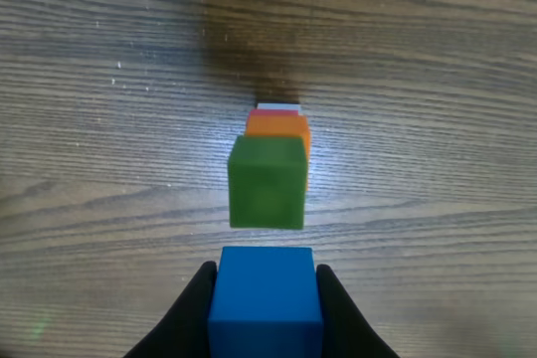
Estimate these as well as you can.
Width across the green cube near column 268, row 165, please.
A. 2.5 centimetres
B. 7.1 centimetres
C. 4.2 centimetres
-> A.
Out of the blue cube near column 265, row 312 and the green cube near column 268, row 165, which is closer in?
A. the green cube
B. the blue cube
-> B.
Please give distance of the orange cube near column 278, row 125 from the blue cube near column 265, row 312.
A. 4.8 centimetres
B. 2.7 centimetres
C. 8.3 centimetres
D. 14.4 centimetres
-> C.
